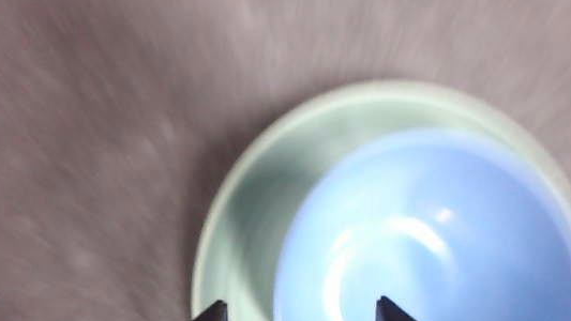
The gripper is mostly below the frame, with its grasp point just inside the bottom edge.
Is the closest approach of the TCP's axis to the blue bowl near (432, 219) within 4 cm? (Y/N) N
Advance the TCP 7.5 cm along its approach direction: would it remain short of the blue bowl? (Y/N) Y
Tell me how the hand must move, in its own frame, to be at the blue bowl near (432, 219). right by 6.5 cm, down by 2.8 cm and forward by 12.5 cm
